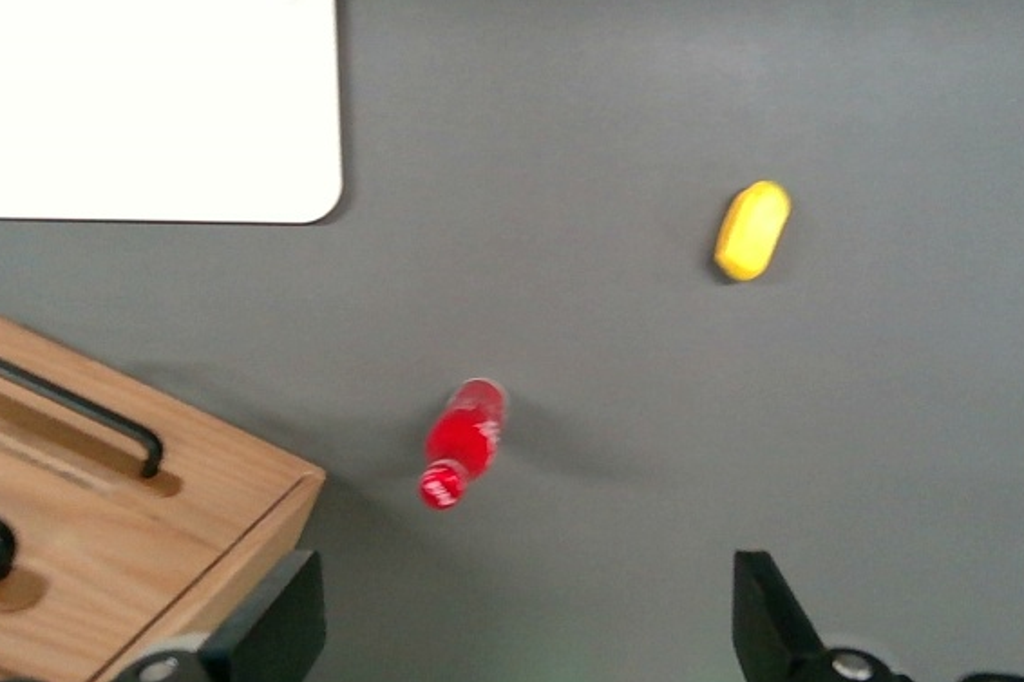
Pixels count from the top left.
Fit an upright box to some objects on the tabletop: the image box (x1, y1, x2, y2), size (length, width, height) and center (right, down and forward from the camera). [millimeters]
red bottle: [420, 378, 507, 510]; [49, 40, 188]; [-34, 69, 551] mm
yellow object: [715, 181, 791, 280]; [81, 43, 48]; [197, -94, 570] mm

